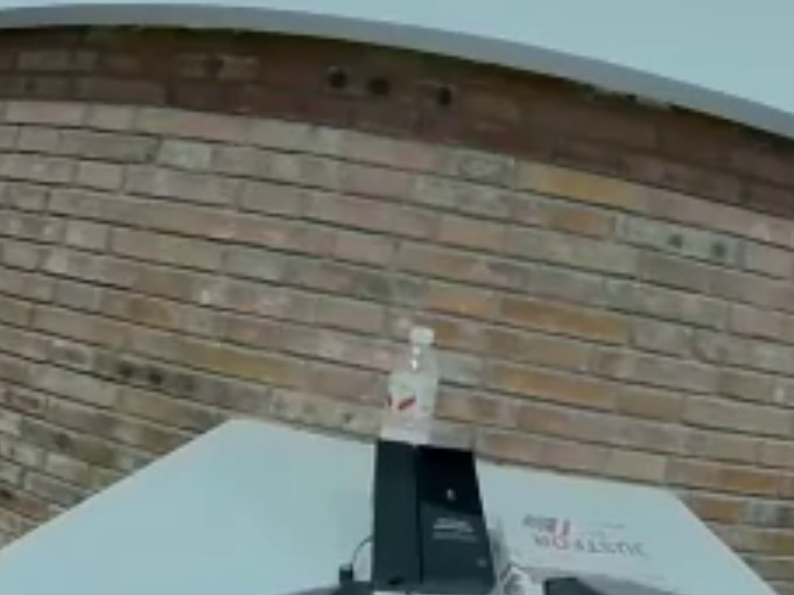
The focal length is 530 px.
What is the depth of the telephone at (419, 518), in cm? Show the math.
Actual span: about 11.6 cm
Opposite edges: (376, 518), (484, 518)
Apparent span = 484 - 376 = 108 px
Depth = focal length * actual span / apparent span = 530 * 11.6 / 108 = 56.9 cm
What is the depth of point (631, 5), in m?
0.744
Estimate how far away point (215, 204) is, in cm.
91.5
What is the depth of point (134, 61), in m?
0.897
